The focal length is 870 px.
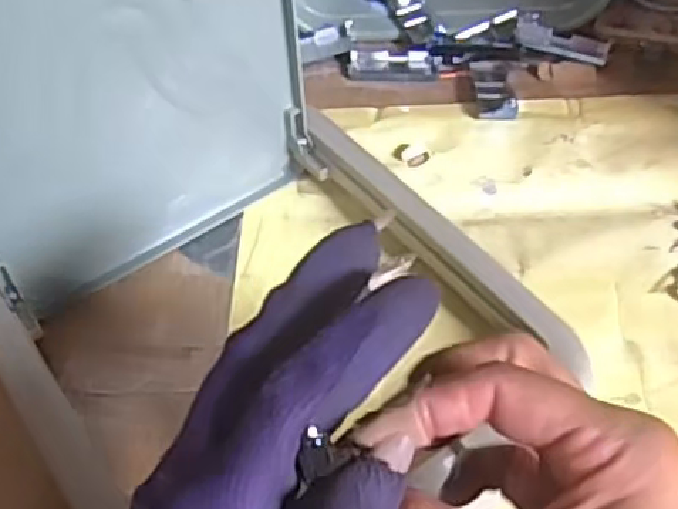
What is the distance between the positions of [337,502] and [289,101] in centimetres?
28.6

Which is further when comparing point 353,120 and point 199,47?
point 353,120

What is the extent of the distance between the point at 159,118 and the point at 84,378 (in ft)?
0.43

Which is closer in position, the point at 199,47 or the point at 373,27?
the point at 199,47

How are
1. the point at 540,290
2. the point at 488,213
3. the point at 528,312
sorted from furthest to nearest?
the point at 488,213
the point at 540,290
the point at 528,312

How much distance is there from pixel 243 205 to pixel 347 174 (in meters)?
0.06

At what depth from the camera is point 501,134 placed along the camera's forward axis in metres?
0.50

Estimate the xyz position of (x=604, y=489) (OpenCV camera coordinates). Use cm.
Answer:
(6.6, 5.9, 22.0)

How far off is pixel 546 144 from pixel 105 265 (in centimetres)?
25.0

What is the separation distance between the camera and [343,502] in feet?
0.70

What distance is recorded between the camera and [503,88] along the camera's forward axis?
52.2cm

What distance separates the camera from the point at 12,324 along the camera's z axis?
39.3cm

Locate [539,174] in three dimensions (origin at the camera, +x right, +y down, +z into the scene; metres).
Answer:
(0.110, -0.044, 0.482)

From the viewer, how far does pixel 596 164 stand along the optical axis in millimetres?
484

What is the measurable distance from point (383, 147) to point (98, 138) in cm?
16.9

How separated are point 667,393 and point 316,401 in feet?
0.72

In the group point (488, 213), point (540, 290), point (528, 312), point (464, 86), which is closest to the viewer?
point (528, 312)

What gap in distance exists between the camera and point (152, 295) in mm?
442

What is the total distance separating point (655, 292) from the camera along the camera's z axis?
1.391 feet

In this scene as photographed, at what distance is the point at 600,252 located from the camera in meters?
0.45

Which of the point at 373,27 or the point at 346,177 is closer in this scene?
the point at 346,177

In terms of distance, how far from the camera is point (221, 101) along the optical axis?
0.44 m

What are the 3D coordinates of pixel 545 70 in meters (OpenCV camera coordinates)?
(0.125, -0.112, 0.533)
